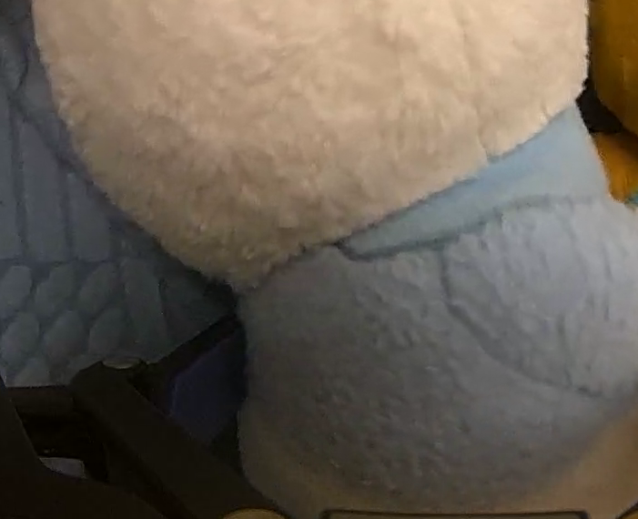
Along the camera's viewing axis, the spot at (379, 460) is 113mm out.
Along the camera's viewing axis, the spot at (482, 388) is 102mm out.
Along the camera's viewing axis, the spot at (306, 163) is 93mm out.
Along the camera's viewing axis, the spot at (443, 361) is 101mm out.
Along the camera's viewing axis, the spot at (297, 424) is 118mm out.
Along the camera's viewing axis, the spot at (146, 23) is 88mm out.
